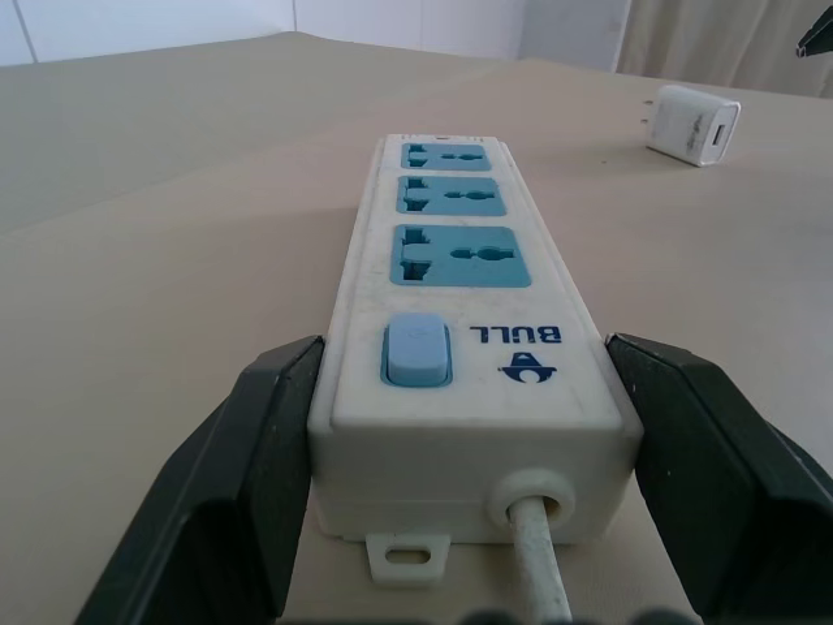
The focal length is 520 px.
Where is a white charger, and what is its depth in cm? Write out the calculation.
Location: (693, 124)
Edge pixels: (652, 112), (731, 138)
Apparent span = √((731 − 652)² + (138 − 112)²) = 83 px
Real span ≈ 5.0 cm
Distance from the camera = focal length × real span / apparent span = 520 × 5.0 / 83 = 31.3 cm
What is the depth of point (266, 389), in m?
0.074
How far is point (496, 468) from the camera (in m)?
0.086
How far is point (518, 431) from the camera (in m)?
0.082
